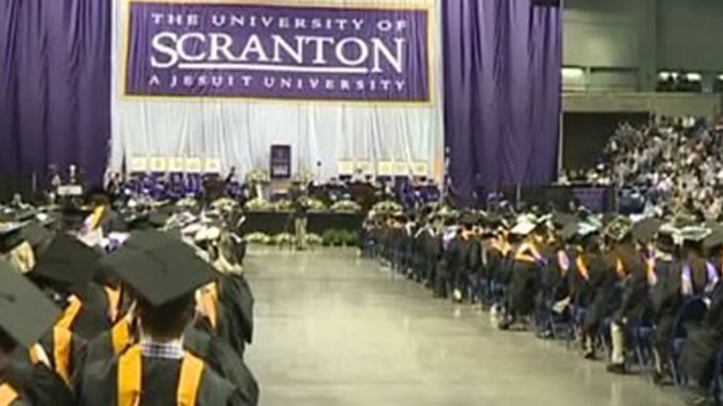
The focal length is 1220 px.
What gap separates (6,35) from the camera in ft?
98.5

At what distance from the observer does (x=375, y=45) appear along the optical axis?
3154 cm

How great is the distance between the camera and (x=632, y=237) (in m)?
12.1

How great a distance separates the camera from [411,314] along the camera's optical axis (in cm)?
1542

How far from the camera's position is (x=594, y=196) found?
2777cm

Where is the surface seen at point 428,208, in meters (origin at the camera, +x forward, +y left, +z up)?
(26.57, -1.45, -0.11)

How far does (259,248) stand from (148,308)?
2394 centimetres

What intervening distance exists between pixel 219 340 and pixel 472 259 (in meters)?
11.4

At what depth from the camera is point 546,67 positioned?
32.0m

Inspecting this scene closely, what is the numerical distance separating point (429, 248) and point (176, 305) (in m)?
15.8

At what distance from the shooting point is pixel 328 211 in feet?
96.9

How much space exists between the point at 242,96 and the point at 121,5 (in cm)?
384

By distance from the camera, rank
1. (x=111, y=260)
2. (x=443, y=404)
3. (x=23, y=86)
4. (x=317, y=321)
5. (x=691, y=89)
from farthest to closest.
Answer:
(x=691, y=89) > (x=23, y=86) > (x=317, y=321) > (x=443, y=404) > (x=111, y=260)

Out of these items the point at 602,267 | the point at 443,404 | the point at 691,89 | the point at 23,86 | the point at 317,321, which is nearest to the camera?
the point at 443,404

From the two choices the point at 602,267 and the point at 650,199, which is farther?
the point at 650,199

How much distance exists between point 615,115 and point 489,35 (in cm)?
866

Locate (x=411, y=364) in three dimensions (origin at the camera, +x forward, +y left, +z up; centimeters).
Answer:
(1103, -45, -146)

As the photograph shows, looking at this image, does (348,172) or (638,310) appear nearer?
(638,310)

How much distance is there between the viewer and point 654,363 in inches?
419

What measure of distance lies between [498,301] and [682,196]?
16.0 m

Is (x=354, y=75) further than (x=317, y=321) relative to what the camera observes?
Yes

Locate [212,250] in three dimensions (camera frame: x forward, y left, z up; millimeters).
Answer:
(9695, 1186, -377)

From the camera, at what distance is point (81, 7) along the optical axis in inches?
1204
